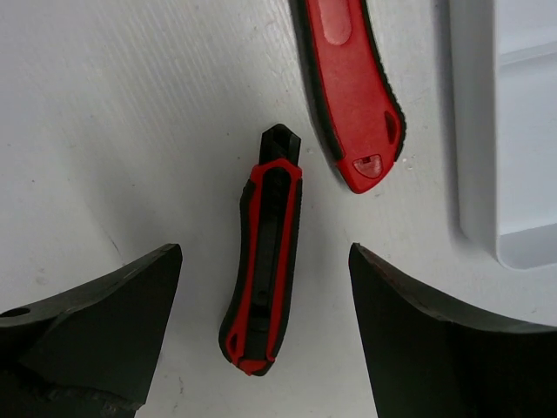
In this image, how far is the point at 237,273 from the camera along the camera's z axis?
0.21 meters

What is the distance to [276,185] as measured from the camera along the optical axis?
0.18m

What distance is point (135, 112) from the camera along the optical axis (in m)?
0.18

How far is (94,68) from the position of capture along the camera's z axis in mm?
170

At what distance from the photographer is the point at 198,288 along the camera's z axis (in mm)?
216

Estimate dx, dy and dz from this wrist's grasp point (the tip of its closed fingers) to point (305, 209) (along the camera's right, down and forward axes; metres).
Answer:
(0.022, -0.019, 0.049)

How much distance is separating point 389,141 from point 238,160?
79mm

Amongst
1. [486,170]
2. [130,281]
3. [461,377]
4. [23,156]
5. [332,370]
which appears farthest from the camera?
[332,370]

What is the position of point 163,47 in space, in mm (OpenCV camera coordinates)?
(-57, -82, 167)

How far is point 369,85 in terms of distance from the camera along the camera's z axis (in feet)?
0.51

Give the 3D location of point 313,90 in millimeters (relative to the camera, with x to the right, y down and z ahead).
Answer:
(17, -59, 162)

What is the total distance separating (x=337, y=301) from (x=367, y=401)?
3.72 inches

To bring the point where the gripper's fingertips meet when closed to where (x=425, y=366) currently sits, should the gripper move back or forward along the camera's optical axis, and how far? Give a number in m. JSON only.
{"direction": "back", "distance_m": 0.075}

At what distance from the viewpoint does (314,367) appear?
0.24 meters

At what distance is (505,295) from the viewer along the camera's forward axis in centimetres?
22.1

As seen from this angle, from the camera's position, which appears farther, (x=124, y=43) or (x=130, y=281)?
(x=124, y=43)

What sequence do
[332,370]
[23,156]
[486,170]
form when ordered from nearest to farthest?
[486,170]
[23,156]
[332,370]

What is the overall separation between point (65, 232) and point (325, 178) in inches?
6.16

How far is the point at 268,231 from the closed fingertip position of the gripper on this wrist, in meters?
0.04

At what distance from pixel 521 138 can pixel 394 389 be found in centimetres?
16.2

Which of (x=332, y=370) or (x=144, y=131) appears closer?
(x=144, y=131)

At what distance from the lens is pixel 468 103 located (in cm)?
16.3

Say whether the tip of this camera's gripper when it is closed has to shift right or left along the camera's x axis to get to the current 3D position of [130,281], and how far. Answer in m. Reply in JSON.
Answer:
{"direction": "left", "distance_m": 0.037}

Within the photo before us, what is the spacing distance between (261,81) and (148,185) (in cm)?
8.5

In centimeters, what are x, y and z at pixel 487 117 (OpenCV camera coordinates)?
(9.3, -4.3, 15.1)

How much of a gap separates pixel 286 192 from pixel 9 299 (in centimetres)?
19.4
